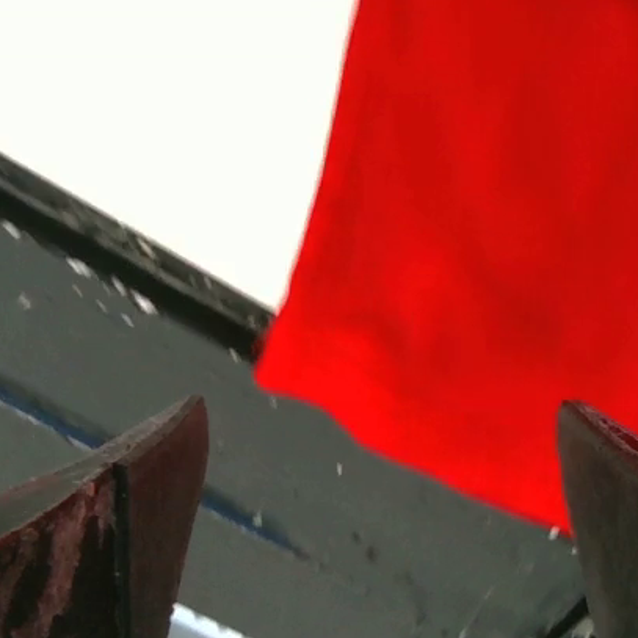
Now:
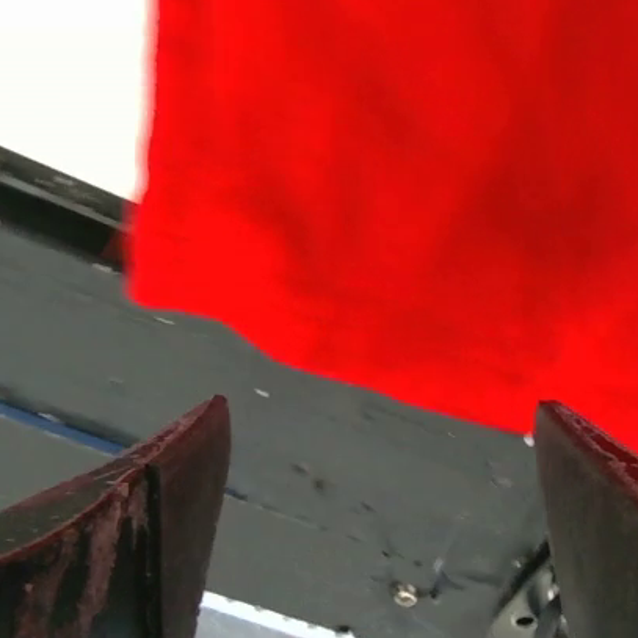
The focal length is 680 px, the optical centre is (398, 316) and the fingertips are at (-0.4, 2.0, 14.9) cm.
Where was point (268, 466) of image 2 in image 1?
[331, 531]
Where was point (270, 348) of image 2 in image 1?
[358, 432]
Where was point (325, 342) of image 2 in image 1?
[401, 433]
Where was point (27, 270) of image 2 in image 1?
[173, 350]
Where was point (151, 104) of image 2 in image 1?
[304, 241]
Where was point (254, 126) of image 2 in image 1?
[380, 265]
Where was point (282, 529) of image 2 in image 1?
[332, 590]
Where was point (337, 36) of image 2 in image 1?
[452, 212]
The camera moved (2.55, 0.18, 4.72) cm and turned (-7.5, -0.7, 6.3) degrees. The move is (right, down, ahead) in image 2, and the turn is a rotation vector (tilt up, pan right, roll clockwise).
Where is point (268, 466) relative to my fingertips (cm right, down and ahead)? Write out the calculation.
Same point in image 1: (331, 531)
Lens distortion: small
Without the rotation = (331, 531) rotated by (7.5, 0.7, -6.3) degrees = (360, 442)
Disparity in x = 360 - 268 = 92 px
Pixels from centre = 360 - 398 = -38 px
Depth = (focal length · move right - pixels from centre · move ahead) / disparity = (680 · 2.55 - (-38) · 4.72) / 92 = (1734 - (-179.36)) / 92 = 1913.36 / 92 = 20.8 cm
Right of the camera = (x - centre x) · depth / focal length = (268 - 398) · 20.8 / 680 = -4.0 cm
Down from the camera = (y - centre y) · depth / focal length = (466 - 316) · 20.8 / 680 = 4.6 cm
Offset = (right, down, depth) - fingertips = (-4.0, 4.6, 20.8) - (-0.4, 2.0, 14.9) = (-3.6, 2.6, 5.9) cm
Between the fingers? no
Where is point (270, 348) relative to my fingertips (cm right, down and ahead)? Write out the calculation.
Same point in image 1: (358, 432)
Lens distortion: small
Without the rotation = (358, 432) rotated by (7.5, 0.7, -6.3) degrees = (375, 345)
Disparity in x = 375 - 270 = 105 px
Pixels from centre = 375 - 398 = -23 px
Depth = (focal length · move right - pixels from centre · move ahead) / disparity = (680 · 2.55 - (-23) · 4.72) / 105 = (1734 - (-108.56)) / 105 = 1842.56 / 105 = 17.5 cm
Right of the camera = (x - centre x) · depth / focal length = (270 - 398) · 17.5 / 680 = -3.3 cm
Down from the camera = (y - centre y) · depth / focal length = (348 - 316) · 17.5 / 680 = 0.8 cm
Offset = (right, down, depth) - fingertips = (-3.3, 0.8, 17.5) - (-0.4, 2.0, 14.9) = (-2.9, -1.2, 2.6) cm
Between the fingers? no
